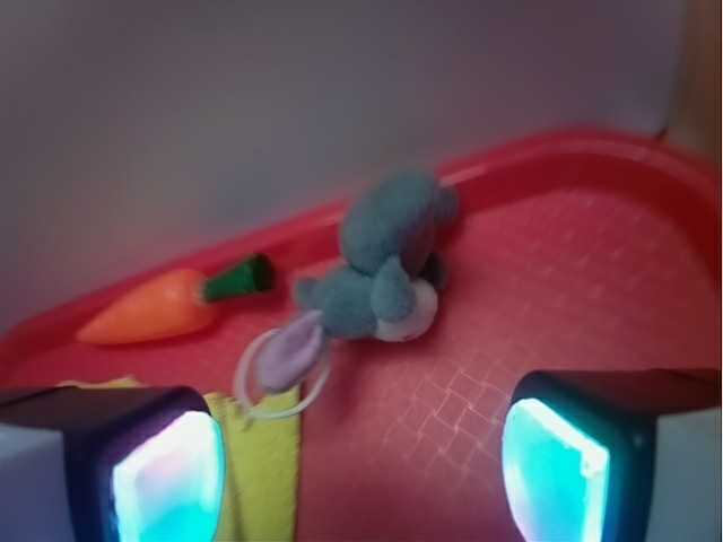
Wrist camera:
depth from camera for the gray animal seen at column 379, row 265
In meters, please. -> 0.115 meters or so.
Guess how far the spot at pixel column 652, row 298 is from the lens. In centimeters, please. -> About 11.5 centimeters from the camera.
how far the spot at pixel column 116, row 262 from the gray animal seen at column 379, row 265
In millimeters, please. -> approx 151 millimeters
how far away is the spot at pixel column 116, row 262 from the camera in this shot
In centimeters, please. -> Depth: 19.2 centimeters.
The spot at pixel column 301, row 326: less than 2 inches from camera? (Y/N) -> N.
